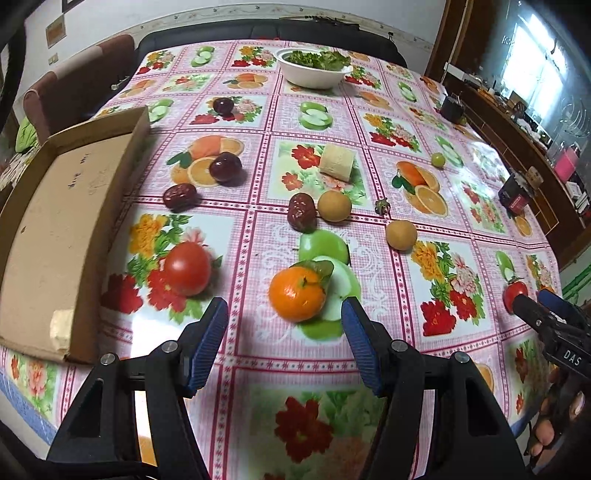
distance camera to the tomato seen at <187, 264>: 5 in.
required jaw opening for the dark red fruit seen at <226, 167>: 1 in.
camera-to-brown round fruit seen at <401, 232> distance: 7 in.
